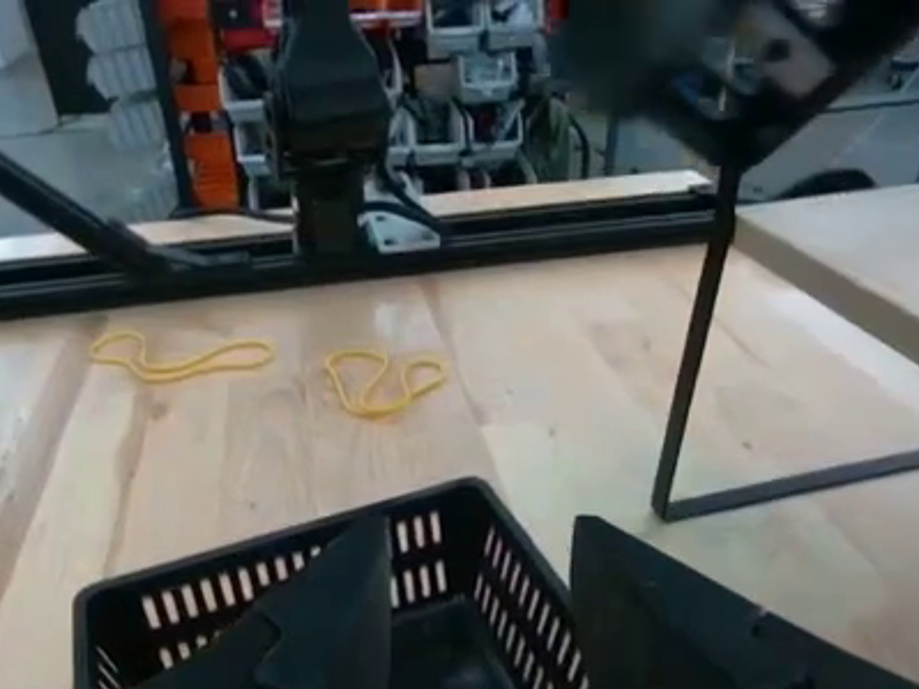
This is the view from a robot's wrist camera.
Is the separation between the black basket at pixel 473,519 and the tool tip below 40 cm?

yes

